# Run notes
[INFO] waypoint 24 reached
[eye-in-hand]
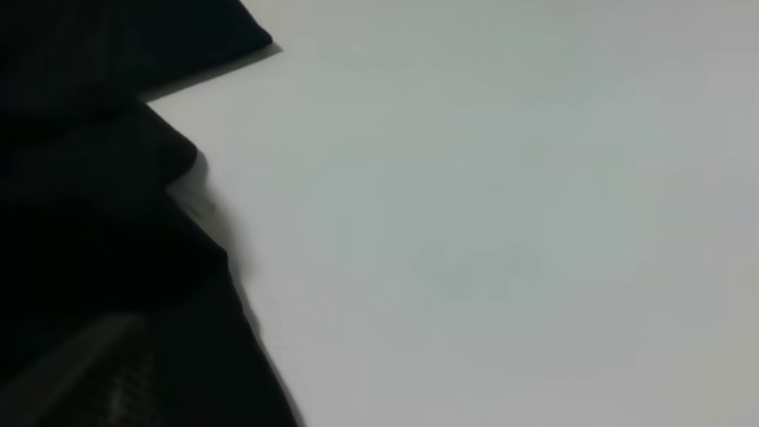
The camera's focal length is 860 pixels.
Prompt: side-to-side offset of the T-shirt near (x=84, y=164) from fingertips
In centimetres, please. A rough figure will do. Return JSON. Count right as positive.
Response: {"right_cm": -19}

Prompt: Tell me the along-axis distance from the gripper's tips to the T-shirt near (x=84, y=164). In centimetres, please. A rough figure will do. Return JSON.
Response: {"value_cm": 32}

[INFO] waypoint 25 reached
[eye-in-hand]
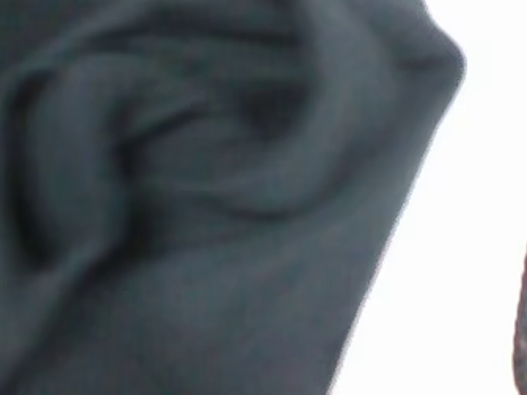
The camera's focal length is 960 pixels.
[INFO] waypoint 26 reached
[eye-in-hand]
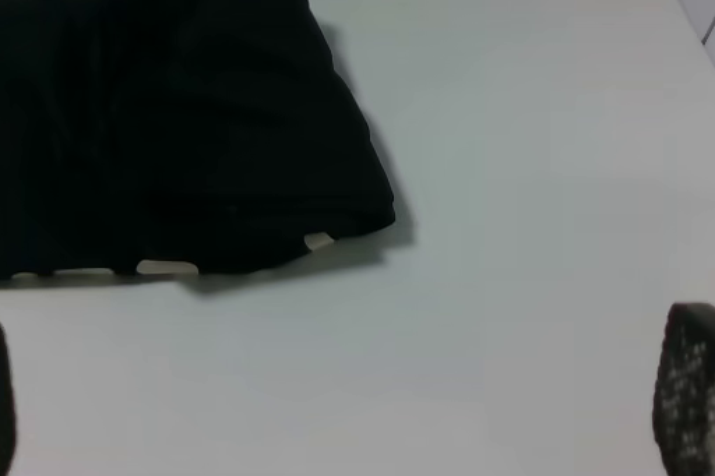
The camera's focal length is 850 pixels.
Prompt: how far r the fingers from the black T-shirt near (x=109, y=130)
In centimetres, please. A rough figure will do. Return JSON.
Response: {"value_cm": 38}

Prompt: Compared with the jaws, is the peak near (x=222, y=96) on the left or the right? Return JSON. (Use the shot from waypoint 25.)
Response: {"value": "right"}

